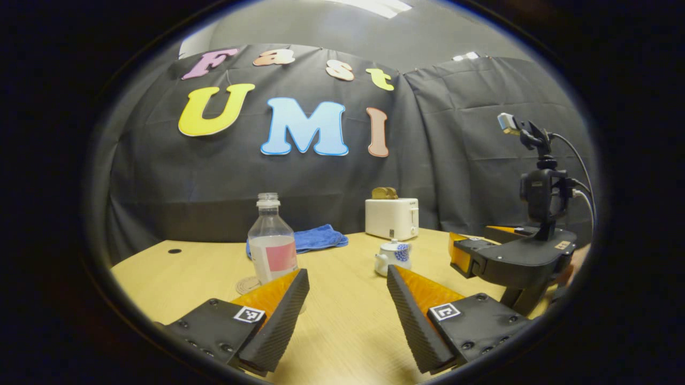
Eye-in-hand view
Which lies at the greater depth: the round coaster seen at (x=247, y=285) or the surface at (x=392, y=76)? surface at (x=392, y=76)
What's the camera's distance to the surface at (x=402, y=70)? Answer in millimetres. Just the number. 1049
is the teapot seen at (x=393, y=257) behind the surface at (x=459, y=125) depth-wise no
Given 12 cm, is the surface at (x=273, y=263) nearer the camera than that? no
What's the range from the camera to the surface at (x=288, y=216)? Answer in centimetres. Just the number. 64.1
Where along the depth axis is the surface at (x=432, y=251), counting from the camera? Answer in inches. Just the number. 17.1
